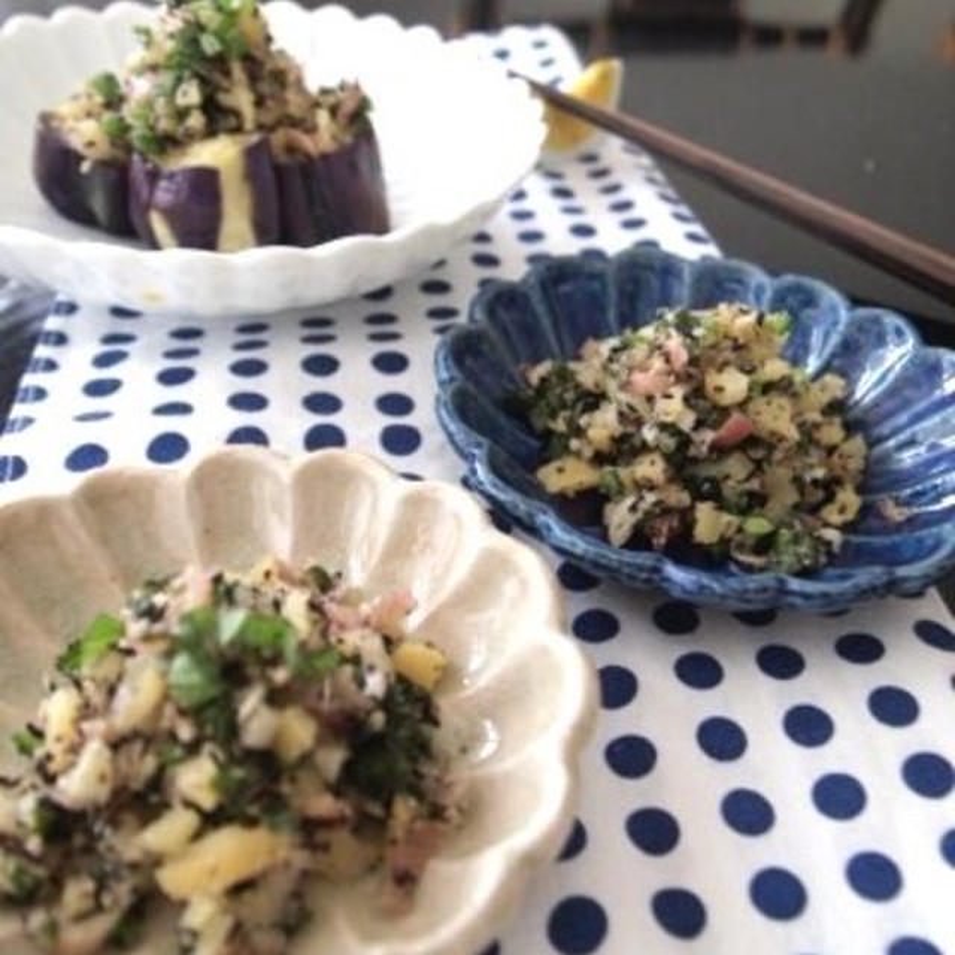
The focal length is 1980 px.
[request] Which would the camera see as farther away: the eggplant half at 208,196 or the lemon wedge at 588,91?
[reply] The lemon wedge is more distant.
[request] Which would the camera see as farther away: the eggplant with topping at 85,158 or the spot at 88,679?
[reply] The eggplant with topping at 85,158 is more distant.
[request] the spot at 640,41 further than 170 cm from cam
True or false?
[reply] false
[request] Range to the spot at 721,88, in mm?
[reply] That's 789 mm.
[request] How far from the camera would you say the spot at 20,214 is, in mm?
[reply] I'd estimate 616 mm.
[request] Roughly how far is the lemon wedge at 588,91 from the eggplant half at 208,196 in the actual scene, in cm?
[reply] Best guess: 18.5 cm.
